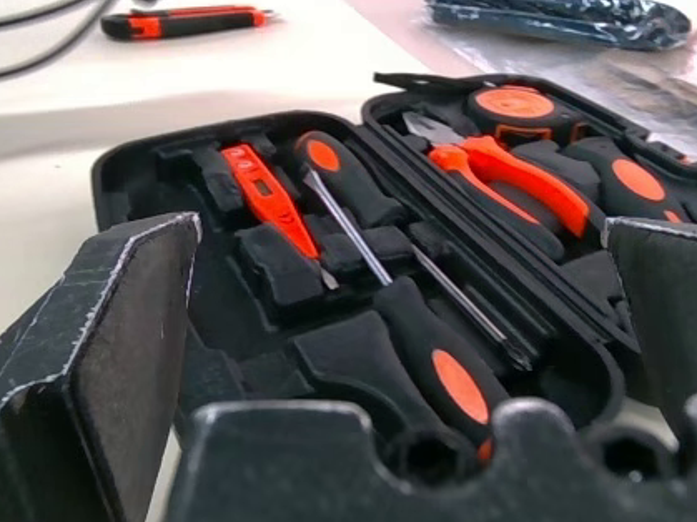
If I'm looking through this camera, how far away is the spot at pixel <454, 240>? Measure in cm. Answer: About 29.0 cm.
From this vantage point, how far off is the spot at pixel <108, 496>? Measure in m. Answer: About 0.067 m.
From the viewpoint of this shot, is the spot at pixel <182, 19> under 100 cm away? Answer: Yep.
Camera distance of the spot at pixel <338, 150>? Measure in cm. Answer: About 33.9 cm.
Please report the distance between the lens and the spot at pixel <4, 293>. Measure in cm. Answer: About 29.0 cm.
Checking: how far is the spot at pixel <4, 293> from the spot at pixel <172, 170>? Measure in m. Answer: About 0.100 m.
